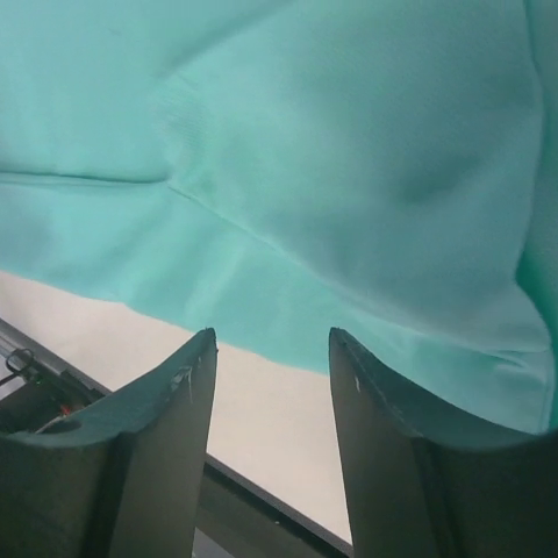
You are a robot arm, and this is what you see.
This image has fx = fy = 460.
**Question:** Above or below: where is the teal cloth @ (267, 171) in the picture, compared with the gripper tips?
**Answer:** The teal cloth @ (267, 171) appears above the gripper tips in the picture.

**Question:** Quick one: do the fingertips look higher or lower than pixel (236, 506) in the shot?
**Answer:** In the shot, the fingertips appear higher than pixel (236, 506).

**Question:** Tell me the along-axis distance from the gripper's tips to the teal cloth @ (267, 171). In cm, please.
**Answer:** The axial distance from the jaws to the teal cloth @ (267, 171) is 7.8 cm.

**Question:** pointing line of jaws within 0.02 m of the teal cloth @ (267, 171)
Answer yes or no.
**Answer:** yes

